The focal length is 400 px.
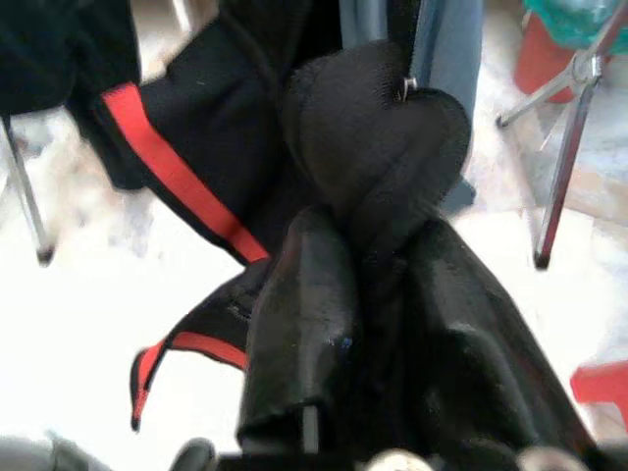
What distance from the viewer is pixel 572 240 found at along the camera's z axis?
2.616 feet

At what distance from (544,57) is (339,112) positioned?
0.98 metres

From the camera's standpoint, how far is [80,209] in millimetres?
925

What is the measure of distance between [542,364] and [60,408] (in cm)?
83.7

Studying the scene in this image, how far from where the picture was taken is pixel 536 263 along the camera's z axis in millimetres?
776

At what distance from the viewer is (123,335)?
2.473 feet

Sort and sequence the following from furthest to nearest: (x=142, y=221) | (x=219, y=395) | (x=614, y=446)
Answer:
(x=142, y=221), (x=219, y=395), (x=614, y=446)

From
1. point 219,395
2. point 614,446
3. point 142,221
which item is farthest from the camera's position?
point 142,221

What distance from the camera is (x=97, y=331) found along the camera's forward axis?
30.01 inches

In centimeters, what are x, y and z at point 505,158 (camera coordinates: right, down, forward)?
(44.6, -16.6, 91.8)

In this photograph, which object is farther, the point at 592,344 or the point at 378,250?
the point at 592,344

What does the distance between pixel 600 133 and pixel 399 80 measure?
1.11m

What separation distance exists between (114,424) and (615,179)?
111.4 centimetres

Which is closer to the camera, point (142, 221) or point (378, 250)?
point (378, 250)

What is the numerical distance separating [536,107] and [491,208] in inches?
10.95

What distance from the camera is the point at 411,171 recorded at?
0.06 meters

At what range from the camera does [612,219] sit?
817 millimetres

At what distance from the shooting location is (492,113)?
0.99 m

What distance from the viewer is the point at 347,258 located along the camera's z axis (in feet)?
0.20

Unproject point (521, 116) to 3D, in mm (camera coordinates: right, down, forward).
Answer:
(504, -276, 956)

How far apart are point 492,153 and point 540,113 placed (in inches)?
7.36

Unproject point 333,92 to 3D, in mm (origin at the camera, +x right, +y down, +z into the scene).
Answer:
(3, -25, 72)

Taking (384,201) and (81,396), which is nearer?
(384,201)
